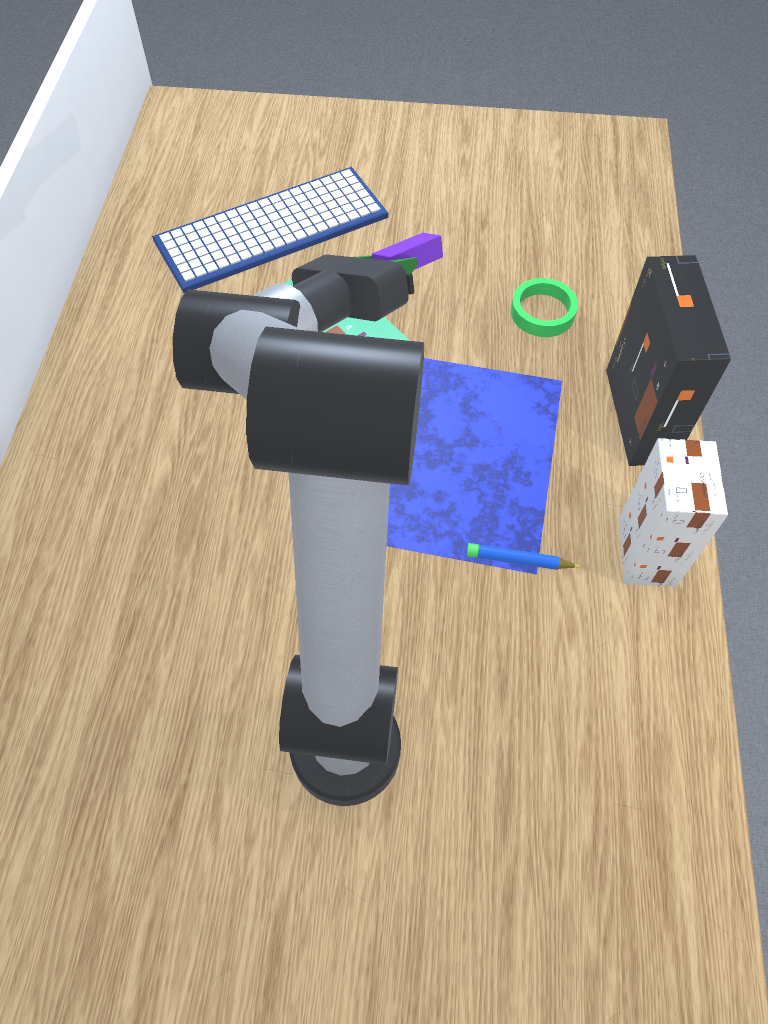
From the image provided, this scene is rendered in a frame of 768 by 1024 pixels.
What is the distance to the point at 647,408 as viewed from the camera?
1051 mm

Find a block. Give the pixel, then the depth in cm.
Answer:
[413, 249], 93.6 cm

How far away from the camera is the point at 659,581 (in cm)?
103.2

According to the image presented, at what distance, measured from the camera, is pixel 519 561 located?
1.046m

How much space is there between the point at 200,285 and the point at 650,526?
0.770 m

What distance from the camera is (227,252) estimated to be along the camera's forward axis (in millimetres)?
1312

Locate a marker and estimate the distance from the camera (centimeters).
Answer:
(518, 557), 104.5 centimeters

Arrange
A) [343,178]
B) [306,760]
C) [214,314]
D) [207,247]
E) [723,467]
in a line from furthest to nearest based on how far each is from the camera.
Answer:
[723,467] → [343,178] → [207,247] → [306,760] → [214,314]

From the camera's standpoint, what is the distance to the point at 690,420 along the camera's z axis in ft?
3.439

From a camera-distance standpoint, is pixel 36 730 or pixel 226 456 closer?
pixel 36 730

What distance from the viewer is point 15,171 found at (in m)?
1.102

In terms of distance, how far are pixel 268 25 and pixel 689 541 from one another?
274.0 cm

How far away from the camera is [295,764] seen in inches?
35.37

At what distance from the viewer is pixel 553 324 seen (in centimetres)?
123.0

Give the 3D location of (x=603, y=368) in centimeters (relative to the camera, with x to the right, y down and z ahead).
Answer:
(31.9, -20.8, 121.9)

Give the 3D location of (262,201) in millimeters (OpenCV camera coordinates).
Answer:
(-199, -507, 1371)

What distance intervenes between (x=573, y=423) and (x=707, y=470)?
280 mm

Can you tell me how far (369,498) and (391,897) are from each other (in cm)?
50.5

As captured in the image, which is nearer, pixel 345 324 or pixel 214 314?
pixel 214 314
